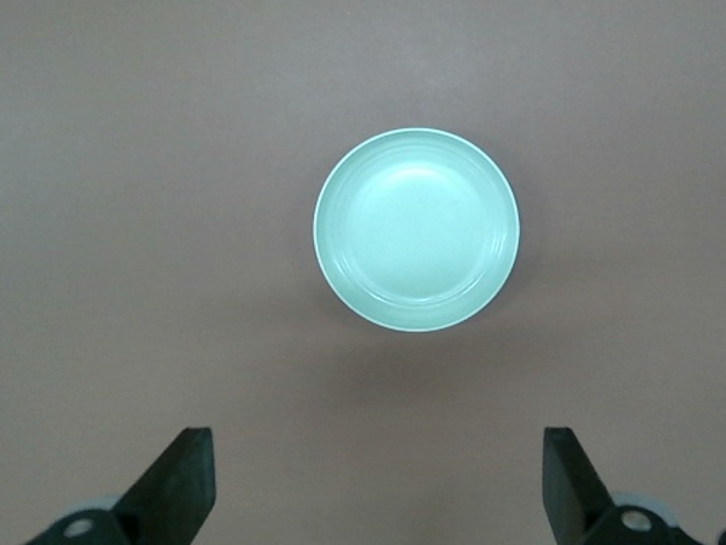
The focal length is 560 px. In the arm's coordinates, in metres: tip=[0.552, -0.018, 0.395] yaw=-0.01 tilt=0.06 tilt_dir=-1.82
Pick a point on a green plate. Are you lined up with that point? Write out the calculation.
Green plate: pixel (415, 214)
Spot straight below the gripper: (410, 232)
Gap right in the image ≈ 0.005 m
Gap up in the image ≈ 0.018 m
Image right, in the arm's axes = (cos(yaw), sin(yaw)) = (cos(-0.01), sin(-0.01)) = (1.000, -0.010)
Image up, in the arm's axes = (-sin(yaw), cos(yaw)) = (0.010, 1.000)
Move = gap right × image right + gap up × image up = 0.005 × (1.000, -0.010) + 0.018 × (0.010, 1.000) = (0.005, 0.018) m
New position = tip + move = (0.552, -0.018) + (0.005, 0.018) = (0.557, 0.000) m
Distance to move = √(0.005² + 0.018²) = 0.019 m
Lined up (within 0.02 m)? 0.019 < 0.02, so yes
